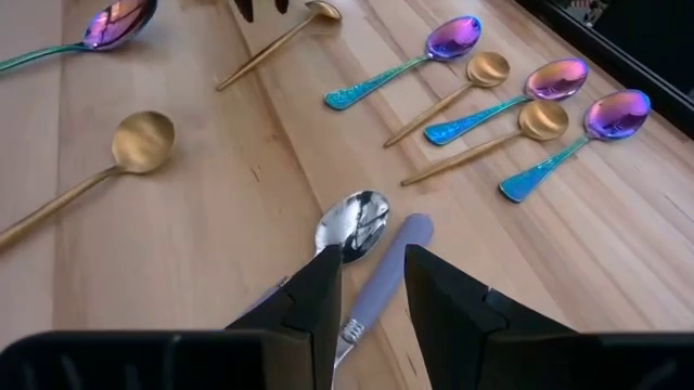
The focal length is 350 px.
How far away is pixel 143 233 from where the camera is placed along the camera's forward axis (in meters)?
0.191

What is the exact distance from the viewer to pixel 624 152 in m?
0.318

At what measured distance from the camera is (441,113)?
0.303 metres

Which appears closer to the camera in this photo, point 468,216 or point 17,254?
point 17,254

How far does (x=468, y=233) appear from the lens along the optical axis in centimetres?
23.0

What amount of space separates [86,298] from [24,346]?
0.164 m

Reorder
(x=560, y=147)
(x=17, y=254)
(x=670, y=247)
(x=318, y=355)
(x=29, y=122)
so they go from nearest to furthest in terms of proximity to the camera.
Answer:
(x=318, y=355)
(x=17, y=254)
(x=29, y=122)
(x=670, y=247)
(x=560, y=147)

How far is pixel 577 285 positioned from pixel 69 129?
33.9cm

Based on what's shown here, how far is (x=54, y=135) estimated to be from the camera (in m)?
0.219

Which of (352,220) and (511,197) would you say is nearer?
(352,220)

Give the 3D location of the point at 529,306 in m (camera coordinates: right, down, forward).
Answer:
(0.109, 0.065, 0.206)

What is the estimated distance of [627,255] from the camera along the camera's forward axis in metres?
0.243

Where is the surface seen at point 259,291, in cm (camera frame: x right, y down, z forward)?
(-4.4, 4.9, 18.3)

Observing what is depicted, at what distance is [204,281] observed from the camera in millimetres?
181

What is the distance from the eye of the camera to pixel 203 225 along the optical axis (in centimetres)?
20.0

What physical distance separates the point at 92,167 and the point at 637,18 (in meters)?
2.447

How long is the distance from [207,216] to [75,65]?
0.567ft
